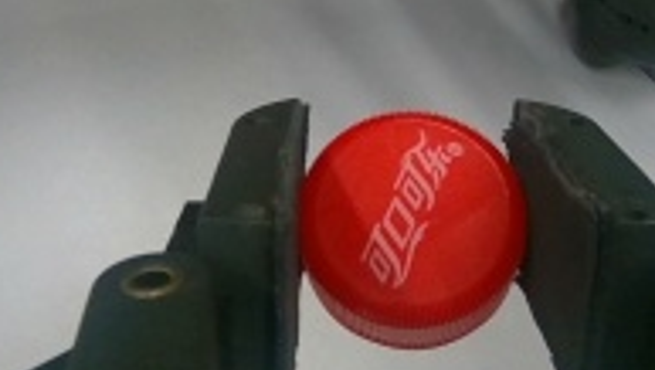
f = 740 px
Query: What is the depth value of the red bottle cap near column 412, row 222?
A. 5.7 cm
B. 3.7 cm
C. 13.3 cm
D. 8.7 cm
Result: D. 8.7 cm
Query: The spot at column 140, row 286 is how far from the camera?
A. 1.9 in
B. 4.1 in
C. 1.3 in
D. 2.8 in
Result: D. 2.8 in
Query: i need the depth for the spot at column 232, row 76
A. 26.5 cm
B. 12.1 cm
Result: A. 26.5 cm
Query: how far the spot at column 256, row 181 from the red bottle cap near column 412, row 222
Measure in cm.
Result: 1.9 cm
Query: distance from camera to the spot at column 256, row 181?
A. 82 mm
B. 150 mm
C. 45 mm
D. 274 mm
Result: A. 82 mm
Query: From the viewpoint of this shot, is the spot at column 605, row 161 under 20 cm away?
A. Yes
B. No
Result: A. Yes
